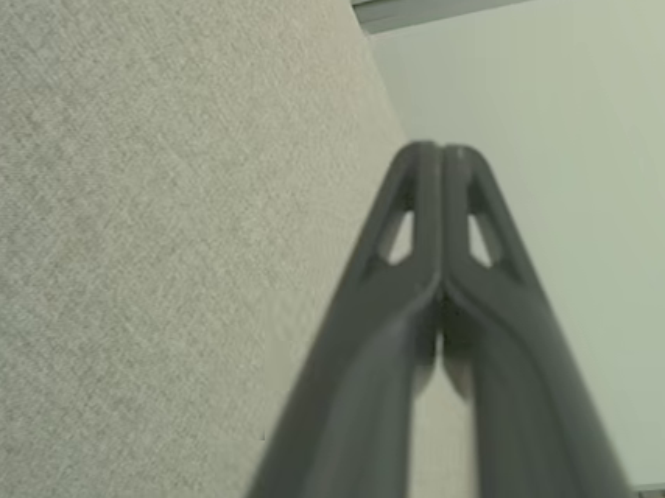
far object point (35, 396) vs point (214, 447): point (214, 447)
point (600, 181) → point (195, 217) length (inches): 32.1
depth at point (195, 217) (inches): 10.5
